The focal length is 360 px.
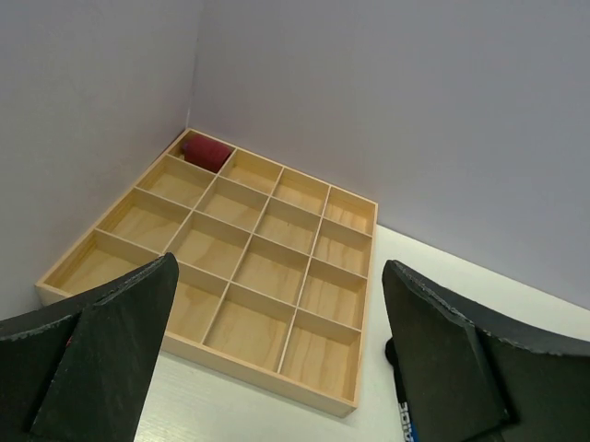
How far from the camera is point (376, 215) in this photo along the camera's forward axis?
761 millimetres

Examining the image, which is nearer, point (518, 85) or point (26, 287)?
point (26, 287)

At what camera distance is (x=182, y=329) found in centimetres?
51.8

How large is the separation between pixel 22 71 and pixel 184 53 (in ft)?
1.159

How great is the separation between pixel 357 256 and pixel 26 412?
680 millimetres

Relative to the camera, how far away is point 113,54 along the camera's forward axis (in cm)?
43.7

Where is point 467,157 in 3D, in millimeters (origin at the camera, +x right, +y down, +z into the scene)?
(329, -124, 678)

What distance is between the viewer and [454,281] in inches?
30.11

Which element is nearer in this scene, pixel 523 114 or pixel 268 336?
pixel 268 336

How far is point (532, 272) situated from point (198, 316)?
73.5 centimetres

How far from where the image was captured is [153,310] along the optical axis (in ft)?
0.408

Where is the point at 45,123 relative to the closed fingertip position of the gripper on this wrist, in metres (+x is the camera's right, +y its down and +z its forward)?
(-0.251, -0.121, 0.221)

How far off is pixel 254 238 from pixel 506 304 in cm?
56.1

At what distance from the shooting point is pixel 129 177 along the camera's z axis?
603 mm

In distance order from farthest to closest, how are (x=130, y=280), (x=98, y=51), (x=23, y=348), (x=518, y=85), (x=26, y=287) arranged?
(x=518, y=85) > (x=26, y=287) > (x=98, y=51) > (x=130, y=280) > (x=23, y=348)

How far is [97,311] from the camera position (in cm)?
8.9

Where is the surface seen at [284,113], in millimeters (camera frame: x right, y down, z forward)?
(-18, -217, 714)

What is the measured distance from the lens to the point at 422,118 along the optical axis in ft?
2.140

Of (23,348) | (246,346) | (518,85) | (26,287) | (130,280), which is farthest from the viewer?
(518,85)

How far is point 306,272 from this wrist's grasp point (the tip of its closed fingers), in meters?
0.459

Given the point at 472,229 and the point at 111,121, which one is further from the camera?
the point at 472,229

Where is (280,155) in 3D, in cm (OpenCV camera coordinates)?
(-2.8, -14.7, 77.9)

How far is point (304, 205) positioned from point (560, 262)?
57.1cm

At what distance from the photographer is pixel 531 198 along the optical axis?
2.289ft

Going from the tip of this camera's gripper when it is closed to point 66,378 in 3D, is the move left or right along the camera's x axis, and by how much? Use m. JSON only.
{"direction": "left", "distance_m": 0.043}

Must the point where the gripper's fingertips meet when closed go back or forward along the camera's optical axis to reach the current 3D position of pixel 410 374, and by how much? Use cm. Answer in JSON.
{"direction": "back", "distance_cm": 3.3}

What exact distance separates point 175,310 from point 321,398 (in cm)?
24.2
